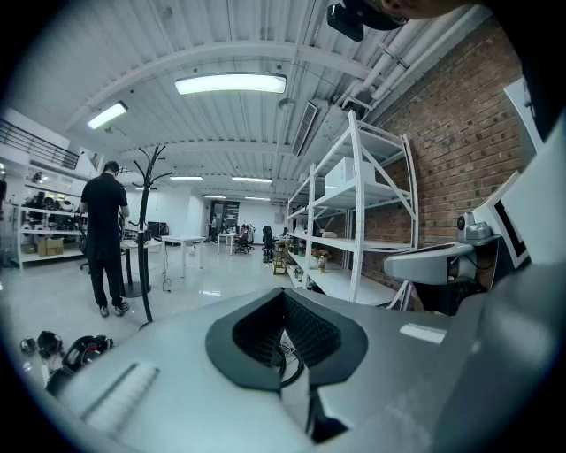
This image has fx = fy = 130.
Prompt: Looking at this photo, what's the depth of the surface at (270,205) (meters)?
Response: Around 5.610m.

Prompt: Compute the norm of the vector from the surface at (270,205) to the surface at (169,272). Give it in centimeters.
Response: About 426.0cm.

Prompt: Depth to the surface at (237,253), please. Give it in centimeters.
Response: 510.1cm.

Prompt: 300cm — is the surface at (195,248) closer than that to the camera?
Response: no

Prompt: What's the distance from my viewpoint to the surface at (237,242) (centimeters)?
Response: About 531.0cm.

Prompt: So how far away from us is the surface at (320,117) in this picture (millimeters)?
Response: Roughly 1513mm from the viewpoint.

